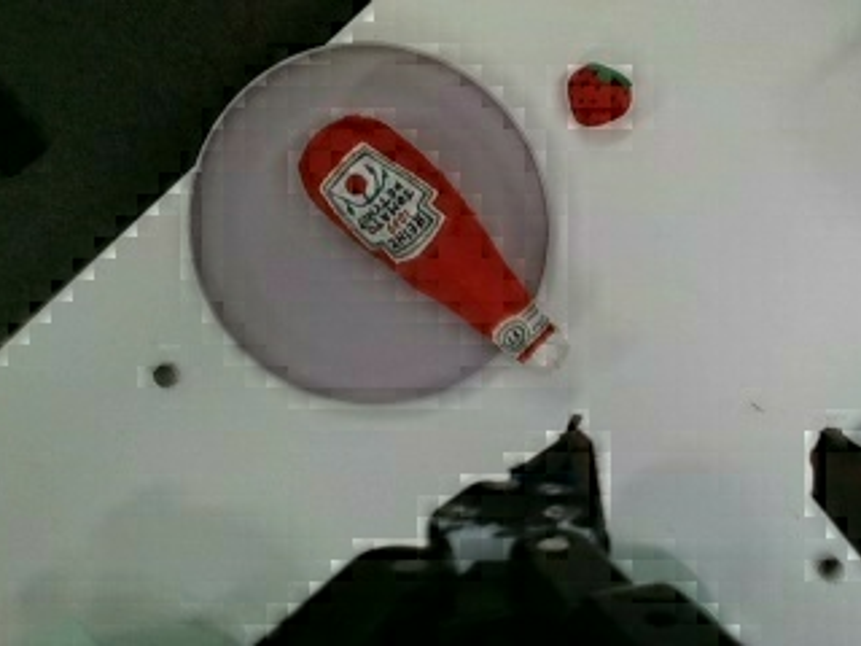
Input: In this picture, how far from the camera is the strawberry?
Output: 565 millimeters
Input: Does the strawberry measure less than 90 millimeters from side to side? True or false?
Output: true
